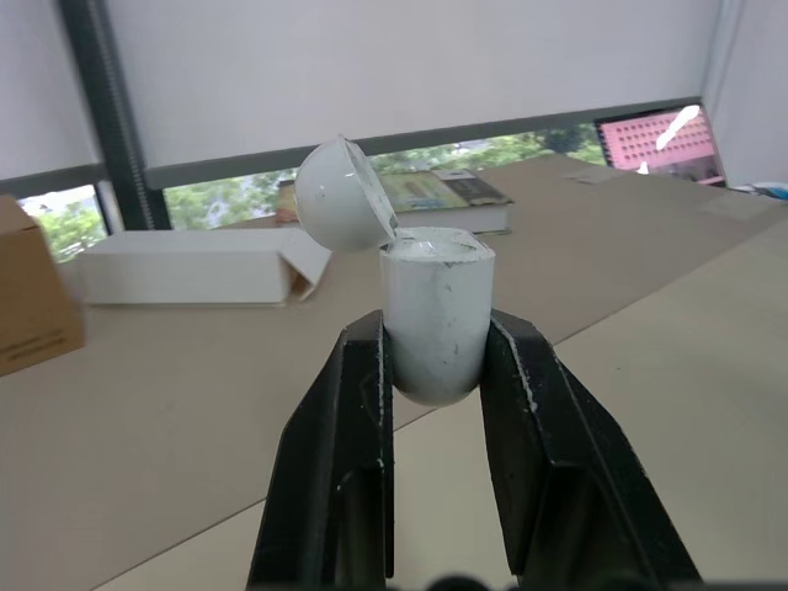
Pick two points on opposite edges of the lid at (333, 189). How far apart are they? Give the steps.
Physical span ≈ 2.1 cm
Endpoints: (314, 150), (363, 248)
Span in the image = √((363 − 314)² + (248 − 150)²) = 110 px
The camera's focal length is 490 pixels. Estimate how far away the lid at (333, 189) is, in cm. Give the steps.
Distance = focal length × physical span ÷ span in the image = 490 × 2.1 ÷ 110 = 9.4 cm
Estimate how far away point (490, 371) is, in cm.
8.4
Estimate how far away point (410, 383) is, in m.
0.09
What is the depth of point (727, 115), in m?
1.03
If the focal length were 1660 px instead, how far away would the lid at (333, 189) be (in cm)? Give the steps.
Distance = focal length × physical span ÷ span in the image = 1660 × 2.1 ÷ 110 = 31.7 cm
